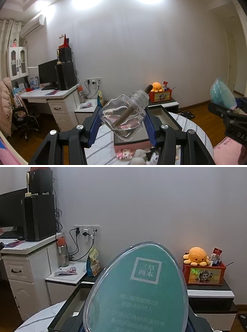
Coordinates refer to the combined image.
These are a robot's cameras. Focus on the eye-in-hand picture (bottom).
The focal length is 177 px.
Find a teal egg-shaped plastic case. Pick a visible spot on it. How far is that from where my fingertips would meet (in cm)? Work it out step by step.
Where the fingertips would meet: pixel (136, 306), depth ≈ 12.9 cm
Teal egg-shaped plastic case: pixel (137, 304), depth ≈ 8.7 cm
Ahead = object depth - fingertip depth = 8.7 - 12.9 = -4.2 cm
Right of the fingertips ≈ 0.0 cm
Down from the fingertips ≈ -1.3 cm
Total distance = √(ahead² + right² + down²) = √((-4.2)² + 0.0² + (-1.3)²) = 4.4 cm
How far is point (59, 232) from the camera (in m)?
1.546
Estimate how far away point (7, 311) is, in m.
1.443
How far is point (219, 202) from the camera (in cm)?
127.6
